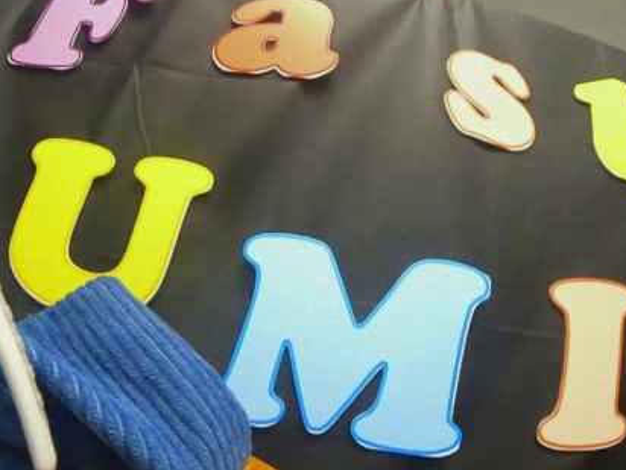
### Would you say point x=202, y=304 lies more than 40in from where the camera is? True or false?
false

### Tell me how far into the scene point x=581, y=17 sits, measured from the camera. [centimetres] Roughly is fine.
217cm

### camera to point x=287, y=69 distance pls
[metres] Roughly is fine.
0.82m

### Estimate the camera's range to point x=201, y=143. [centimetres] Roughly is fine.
75cm

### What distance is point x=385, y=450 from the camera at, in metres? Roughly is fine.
0.53m

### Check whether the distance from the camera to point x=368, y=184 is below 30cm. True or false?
false

